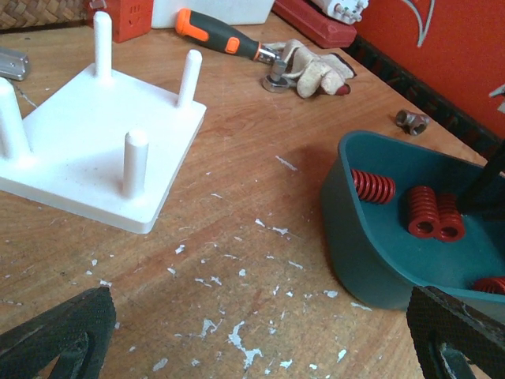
Determine, in the wrist camera frame, whether the TCP must shift up or down to point straight at the orange-handled screwdriver.
In the picture, up.
Give the lateral move that would center the gripper on the white plastic peg plate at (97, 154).
About 12.6 centimeters left.
How far ahead, along the approach direction, is the white plastic peg plate from the gripper fingers?
Something like 15.2 centimeters.
How far is the orange-handled screwdriver beyond where the jaws currently end, along the gripper axis?
Looks like 39.0 centimeters.
